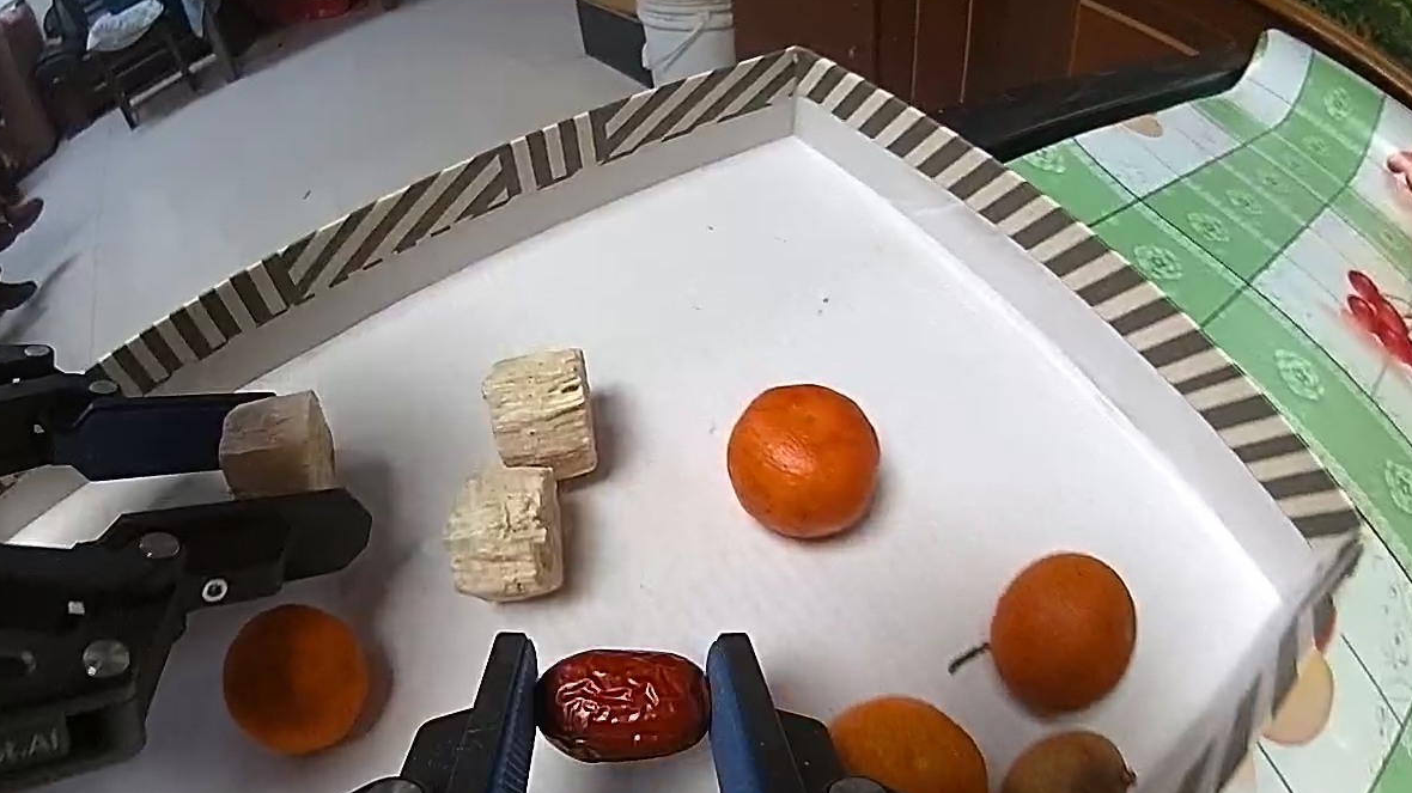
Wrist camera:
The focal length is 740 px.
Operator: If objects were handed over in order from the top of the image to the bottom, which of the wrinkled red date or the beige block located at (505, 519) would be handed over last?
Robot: the wrinkled red date
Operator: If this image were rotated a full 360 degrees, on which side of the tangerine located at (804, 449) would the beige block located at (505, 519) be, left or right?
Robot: left
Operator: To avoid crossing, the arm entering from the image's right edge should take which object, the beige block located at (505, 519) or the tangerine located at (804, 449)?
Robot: the tangerine
